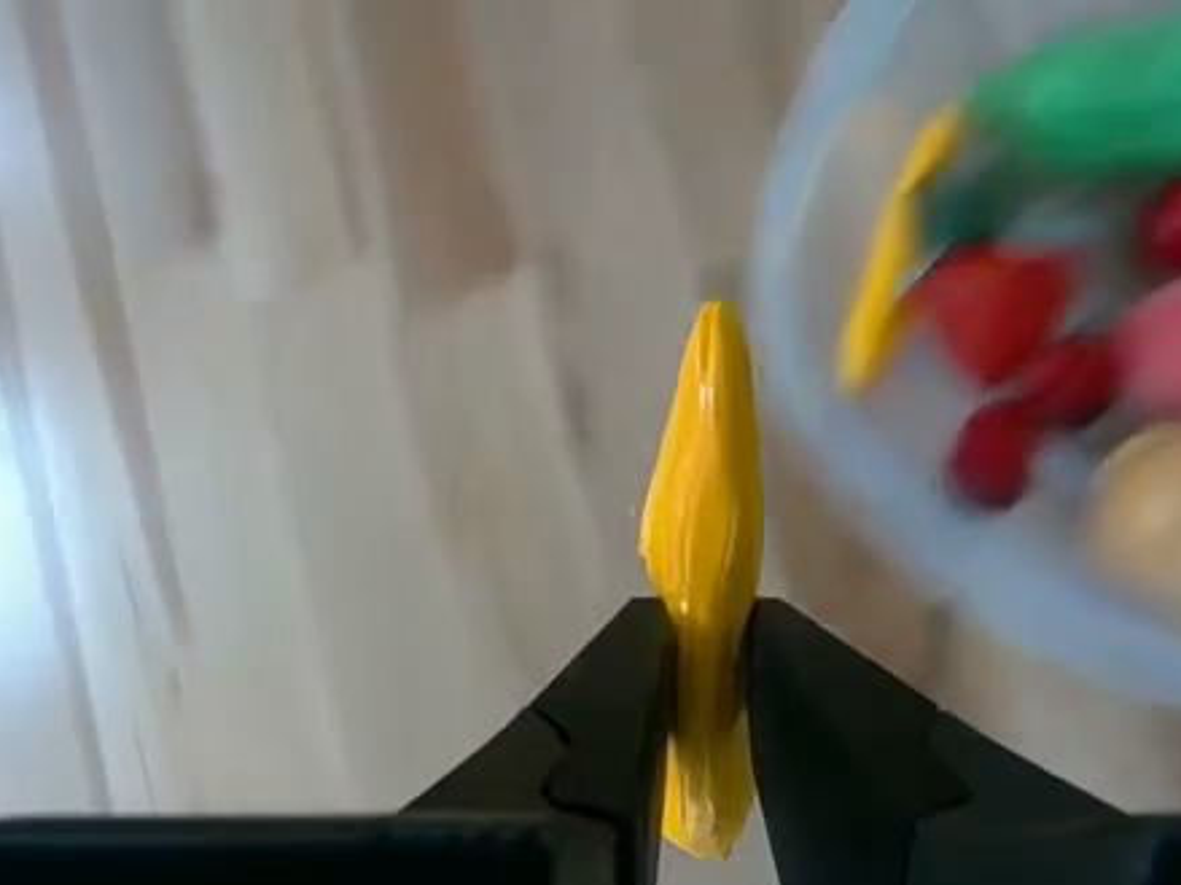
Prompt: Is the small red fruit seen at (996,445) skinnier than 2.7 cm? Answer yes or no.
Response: yes

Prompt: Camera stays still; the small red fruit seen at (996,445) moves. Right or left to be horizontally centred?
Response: left

